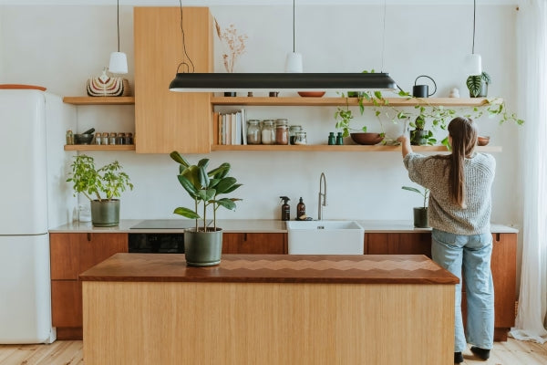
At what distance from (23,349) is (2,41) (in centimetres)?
258

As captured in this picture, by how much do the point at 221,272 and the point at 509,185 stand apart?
10.1 ft

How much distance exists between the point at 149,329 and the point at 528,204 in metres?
3.17

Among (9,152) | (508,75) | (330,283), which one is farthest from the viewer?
(508,75)

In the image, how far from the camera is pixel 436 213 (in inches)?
138

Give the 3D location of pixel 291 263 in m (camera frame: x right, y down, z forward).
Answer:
(0.09, 0.43, 2.77)

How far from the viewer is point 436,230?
359cm

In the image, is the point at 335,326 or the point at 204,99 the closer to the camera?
the point at 335,326

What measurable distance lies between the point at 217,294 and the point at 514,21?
3.64 meters

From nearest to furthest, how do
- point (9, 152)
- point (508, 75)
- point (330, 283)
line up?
1. point (330, 283)
2. point (9, 152)
3. point (508, 75)

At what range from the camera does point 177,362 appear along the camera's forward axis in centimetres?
247

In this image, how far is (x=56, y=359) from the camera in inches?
145

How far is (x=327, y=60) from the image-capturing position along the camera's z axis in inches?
178

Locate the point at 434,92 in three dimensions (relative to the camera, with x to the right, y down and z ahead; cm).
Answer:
(139, -78, 450)

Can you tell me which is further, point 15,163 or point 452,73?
point 452,73

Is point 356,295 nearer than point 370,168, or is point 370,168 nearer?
point 356,295

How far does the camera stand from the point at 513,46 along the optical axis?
14.7ft

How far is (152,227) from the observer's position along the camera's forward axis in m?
4.05

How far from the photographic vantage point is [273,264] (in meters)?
2.74

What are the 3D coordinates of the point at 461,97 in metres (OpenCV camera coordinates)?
(1.63, -0.74, 4.50)

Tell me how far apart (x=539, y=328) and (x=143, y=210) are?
3393mm

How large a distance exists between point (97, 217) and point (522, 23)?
3.84 meters

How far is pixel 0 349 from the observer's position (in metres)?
3.87
